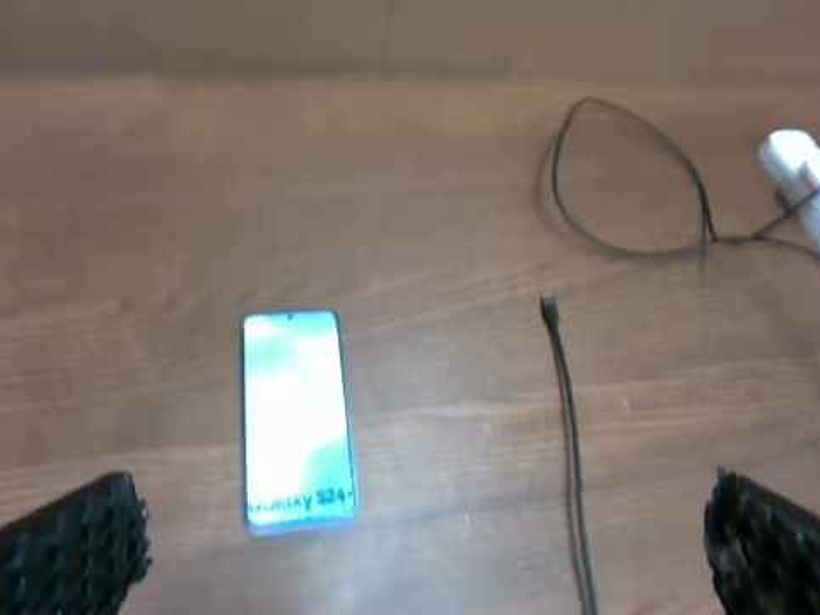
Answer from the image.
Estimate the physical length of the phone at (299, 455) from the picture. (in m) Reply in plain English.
That's around 0.160 metres.

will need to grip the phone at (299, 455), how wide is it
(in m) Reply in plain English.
About 0.074 metres, judging by the image.

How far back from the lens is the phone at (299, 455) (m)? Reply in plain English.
It's about 0.392 metres away.

